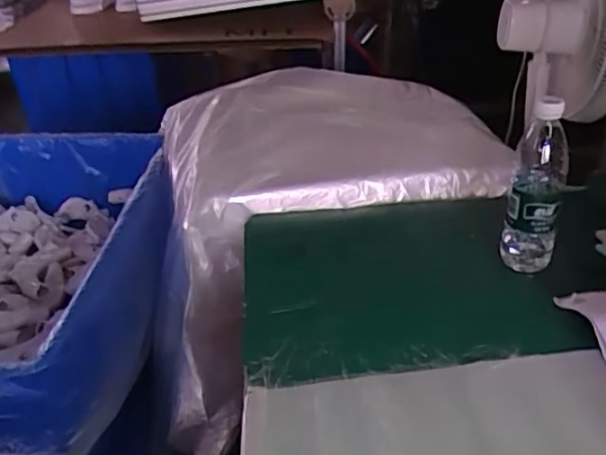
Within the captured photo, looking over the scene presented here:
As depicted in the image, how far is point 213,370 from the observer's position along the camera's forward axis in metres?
0.935

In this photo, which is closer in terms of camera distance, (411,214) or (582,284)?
(582,284)

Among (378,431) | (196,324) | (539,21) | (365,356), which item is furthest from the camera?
(539,21)

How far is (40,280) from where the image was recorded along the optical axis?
1047mm

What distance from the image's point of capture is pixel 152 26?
2107mm

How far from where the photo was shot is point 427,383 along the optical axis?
62.2 centimetres

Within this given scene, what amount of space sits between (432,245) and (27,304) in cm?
67.8

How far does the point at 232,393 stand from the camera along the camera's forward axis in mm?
956

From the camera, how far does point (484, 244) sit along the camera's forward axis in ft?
2.752

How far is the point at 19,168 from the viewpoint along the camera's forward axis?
4.150ft

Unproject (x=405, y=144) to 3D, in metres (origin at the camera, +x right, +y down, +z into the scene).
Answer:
(0.188, -0.152, 1.074)

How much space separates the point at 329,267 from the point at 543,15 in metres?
0.632

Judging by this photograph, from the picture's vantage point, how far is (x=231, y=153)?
3.437ft

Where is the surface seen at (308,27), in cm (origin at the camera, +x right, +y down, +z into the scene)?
(1.8, -63.3, 186.3)

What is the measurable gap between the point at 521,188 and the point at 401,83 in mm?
582

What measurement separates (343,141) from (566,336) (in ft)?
1.777

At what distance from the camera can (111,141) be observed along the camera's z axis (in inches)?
48.48

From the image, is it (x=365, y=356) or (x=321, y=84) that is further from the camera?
(x=321, y=84)

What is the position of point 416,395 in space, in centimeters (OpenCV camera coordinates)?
(11.8, 17.3, 60.9)

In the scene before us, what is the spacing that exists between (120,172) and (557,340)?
930mm

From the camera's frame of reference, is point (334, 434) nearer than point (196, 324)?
Yes

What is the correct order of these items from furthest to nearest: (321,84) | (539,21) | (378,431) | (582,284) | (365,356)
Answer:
(321,84) → (539,21) → (582,284) → (365,356) → (378,431)

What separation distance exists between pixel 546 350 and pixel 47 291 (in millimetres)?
798
